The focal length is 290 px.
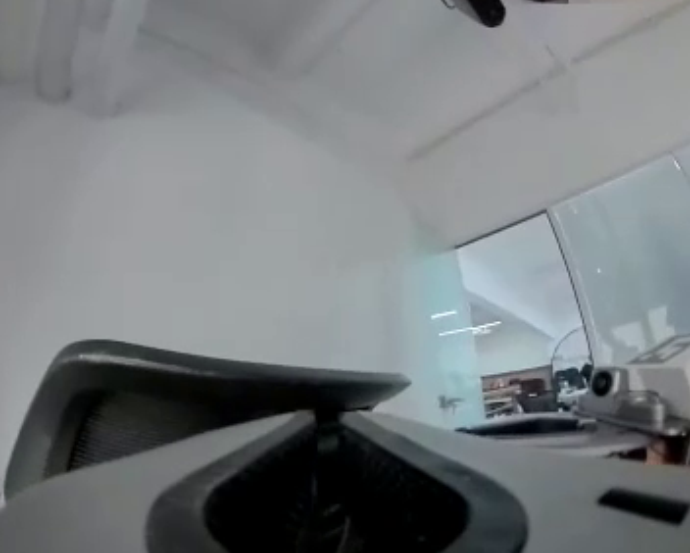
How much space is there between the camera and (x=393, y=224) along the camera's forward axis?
7.341 ft

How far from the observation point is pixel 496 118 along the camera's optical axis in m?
2.33

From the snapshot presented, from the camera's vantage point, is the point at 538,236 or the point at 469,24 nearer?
the point at 469,24

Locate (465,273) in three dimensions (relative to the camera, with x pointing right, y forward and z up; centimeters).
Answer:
(116.9, 277.1, 2.8)

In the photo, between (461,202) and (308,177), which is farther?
(461,202)

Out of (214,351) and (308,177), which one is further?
(308,177)

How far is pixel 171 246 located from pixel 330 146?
1418 mm

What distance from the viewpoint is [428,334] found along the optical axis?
6.735 ft

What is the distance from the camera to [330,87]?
2188 millimetres

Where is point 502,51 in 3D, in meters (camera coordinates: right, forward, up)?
(1.284, 1.891, 1.794)

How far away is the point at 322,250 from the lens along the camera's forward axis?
5.487 feet

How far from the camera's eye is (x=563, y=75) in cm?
192.0

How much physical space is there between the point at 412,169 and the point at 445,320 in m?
1.52

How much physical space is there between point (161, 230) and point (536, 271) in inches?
109.13

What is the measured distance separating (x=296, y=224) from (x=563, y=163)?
7.376 ft

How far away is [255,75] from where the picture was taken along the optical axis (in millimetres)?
1781

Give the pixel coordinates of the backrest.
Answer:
(126,404)

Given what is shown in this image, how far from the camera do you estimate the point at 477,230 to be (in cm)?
262.2
